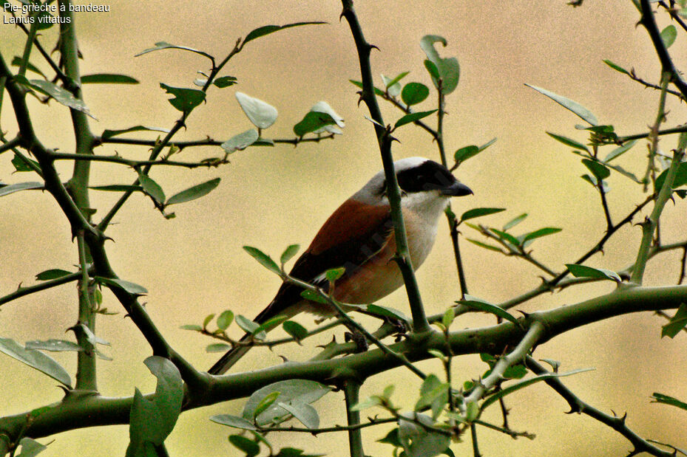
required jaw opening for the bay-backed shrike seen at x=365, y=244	5.0 cm.
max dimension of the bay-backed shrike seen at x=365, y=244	16.0 cm.
